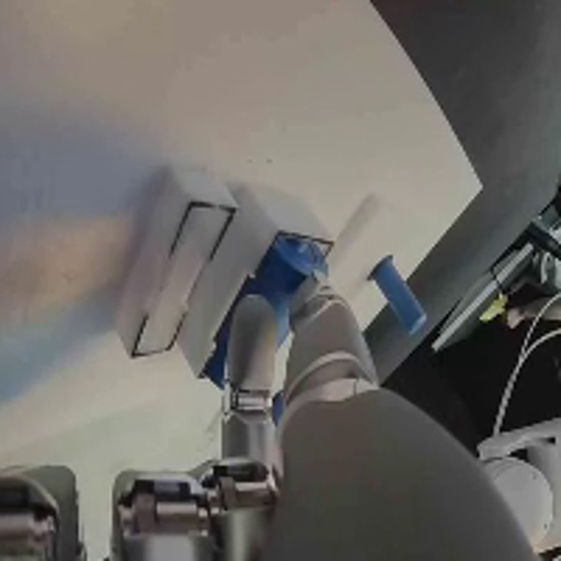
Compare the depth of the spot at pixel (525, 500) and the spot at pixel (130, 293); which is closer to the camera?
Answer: Going with the spot at pixel (130, 293).
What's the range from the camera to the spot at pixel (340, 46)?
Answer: The camera is 11.7 cm from the spot at pixel (340, 46).
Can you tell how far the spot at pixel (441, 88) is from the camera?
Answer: Approximately 16.8 cm.
